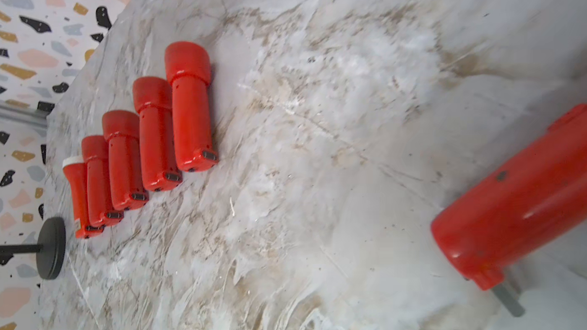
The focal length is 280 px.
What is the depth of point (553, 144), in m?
0.116
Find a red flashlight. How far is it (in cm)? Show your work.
Position in the image: (151, 87)
Opposite edges: (149, 76), (163, 190)
Apparent span = √((163 − 149)² + (190 − 76)²) = 115 px
Physical span ≈ 12.3 cm
Depth = focal length × physical span ÷ apparent span = 280 × 12.3 ÷ 115 = 29.9 cm
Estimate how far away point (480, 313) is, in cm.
15.2
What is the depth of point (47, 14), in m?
0.507
